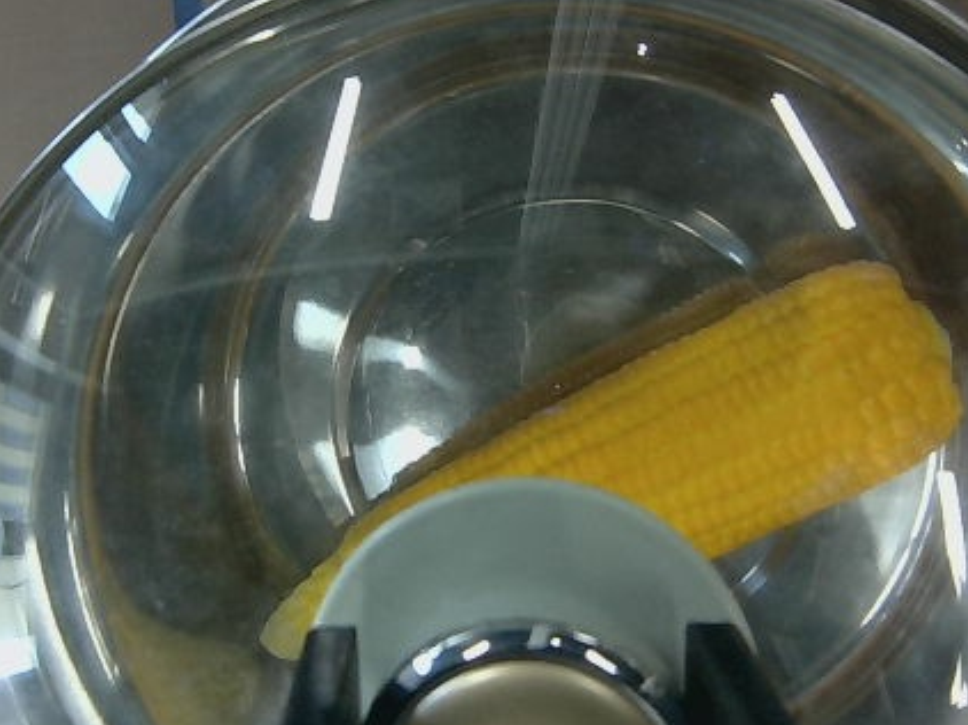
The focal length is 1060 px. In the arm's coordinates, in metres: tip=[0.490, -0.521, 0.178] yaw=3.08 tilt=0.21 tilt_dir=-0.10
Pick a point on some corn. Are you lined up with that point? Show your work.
Corn: pixel (769, 416)
Where the gripper would land: (521, 682)
Error right in the image ≈ 0.044 m
Error up in the image ≈ 0.025 m
Image right, in the arm's axes = (cos(yaw), sin(yaw)) = (cos(3.08), sin(3.08)) = (-0.998, 0.062)
Image up, in the arm's axes = (-sin(yaw), cos(yaw)) = (-0.062, -0.998)
Move = error right · image right + error up · image up = 0.044 · (-0.998, 0.062) + 0.025 · (-0.062, -0.998) = (-0.045, -0.022) m
Goal = tip + move = (0.490, -0.521) + (-0.045, -0.022) = (0.445, -0.543) m
Distance to move = √((-0.045)² + (-0.022)²) = 0.050 m
Lined up (within 0.02 m)? 0.050 ≥ 0.02, so no
